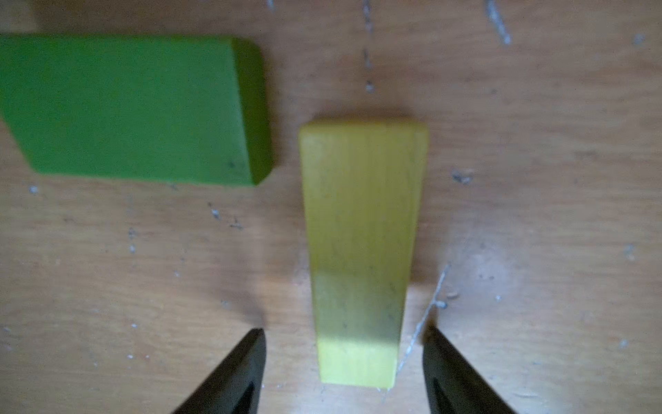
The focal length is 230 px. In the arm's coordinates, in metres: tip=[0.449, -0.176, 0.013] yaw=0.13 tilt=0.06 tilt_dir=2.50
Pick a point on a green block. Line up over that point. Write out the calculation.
Green block: pixel (137, 111)
Going straight down, the gripper lands at: (339, 340)
Gap right in the image ≈ -0.045 m
Gap up in the image ≈ 0.083 m
Image right, in the arm's axes = (cos(yaw), sin(yaw)) = (cos(0.13), sin(0.13)) = (0.992, 0.130)
Image up, in the arm's axes = (-sin(yaw), cos(yaw)) = (-0.130, 0.992)
Move = gap right · image right + gap up · image up = -0.045 · (0.992, 0.130) + 0.083 · (-0.130, 0.992) = (-0.055, 0.076) m
Target = tip + move = (0.449, -0.176) + (-0.055, 0.076) = (0.394, -0.100) m
Length of the move = √((-0.055)² + 0.076²) = 0.094 m
Lined up to begin with (within 0.02 m)? 0.094 ≥ 0.02, so no
